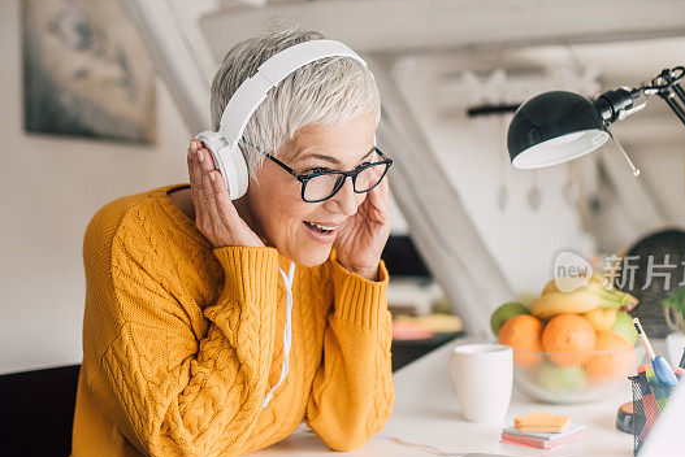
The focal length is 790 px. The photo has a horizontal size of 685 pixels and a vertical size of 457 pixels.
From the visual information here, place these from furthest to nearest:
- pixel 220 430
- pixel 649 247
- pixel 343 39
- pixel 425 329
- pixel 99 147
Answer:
1. pixel 425 329
2. pixel 99 147
3. pixel 343 39
4. pixel 649 247
5. pixel 220 430

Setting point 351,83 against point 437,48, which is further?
point 437,48

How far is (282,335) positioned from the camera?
4.50 ft

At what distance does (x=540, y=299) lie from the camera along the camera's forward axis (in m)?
1.64

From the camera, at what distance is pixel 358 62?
1300 millimetres

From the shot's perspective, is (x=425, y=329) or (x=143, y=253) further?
(x=425, y=329)

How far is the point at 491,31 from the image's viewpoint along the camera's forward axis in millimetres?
2349

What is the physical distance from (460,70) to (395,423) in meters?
5.37

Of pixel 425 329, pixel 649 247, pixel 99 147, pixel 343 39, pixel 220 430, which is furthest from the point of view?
pixel 425 329

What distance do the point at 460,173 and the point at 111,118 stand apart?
4.01 metres

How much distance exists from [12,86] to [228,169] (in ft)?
6.14

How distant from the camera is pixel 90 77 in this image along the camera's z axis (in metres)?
3.06

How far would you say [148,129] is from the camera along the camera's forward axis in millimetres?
3373

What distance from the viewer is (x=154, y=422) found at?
111cm

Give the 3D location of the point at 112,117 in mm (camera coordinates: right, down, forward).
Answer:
(-921, -444, 3182)

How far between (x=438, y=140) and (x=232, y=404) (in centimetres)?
540

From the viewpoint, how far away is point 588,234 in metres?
11.0

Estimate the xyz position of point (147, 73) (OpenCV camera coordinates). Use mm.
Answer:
(-821, -652, 3358)

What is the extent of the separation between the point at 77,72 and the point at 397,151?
4.28 feet

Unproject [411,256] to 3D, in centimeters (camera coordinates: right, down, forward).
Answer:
(43, 18, 495)

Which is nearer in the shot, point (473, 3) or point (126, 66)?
point (473, 3)

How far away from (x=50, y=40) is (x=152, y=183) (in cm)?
76

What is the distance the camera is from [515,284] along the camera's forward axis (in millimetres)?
7628
